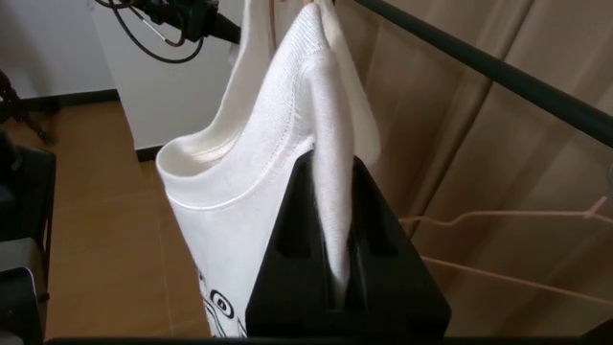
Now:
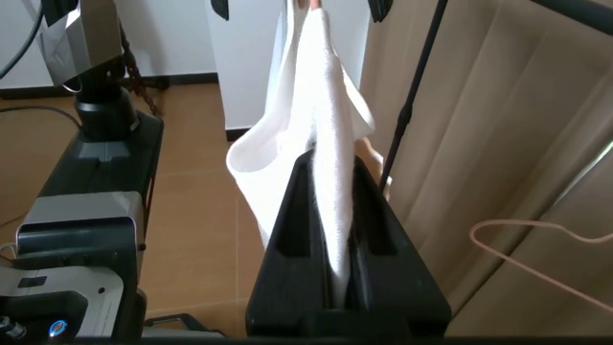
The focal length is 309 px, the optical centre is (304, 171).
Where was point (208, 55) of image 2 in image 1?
[102, 70]
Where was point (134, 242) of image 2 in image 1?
[33, 294]
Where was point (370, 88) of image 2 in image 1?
hidden
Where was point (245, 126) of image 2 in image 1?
[158, 144]
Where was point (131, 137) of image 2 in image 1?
[14, 178]
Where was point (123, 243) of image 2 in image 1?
[18, 298]
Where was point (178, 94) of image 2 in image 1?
[72, 116]
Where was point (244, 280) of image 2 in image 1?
[175, 306]
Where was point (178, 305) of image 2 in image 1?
out of view
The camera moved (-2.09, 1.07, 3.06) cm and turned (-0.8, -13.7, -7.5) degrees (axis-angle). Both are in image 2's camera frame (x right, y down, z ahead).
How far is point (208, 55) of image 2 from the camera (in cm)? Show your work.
In image 1: (102, 70)
Lens distortion: small
Corrected for the turn = (102, 70) rotated by (0.8, 13.7, 7.5) degrees = (207, 58)
Parallax in y = 58 - 55 = 3 px, too small to triangulate
Estimated depth ≈ 210.9 cm
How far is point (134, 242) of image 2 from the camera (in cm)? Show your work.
In image 1: (33, 294)
Lens distortion: small
Corrected for the turn = (33, 294) rotated by (0.8, 13.7, 7.5) degrees = (133, 244)
Parallax in y = 244 - 242 = 2 px, too small to triangulate
Estimated depth ≈ 42.2 cm
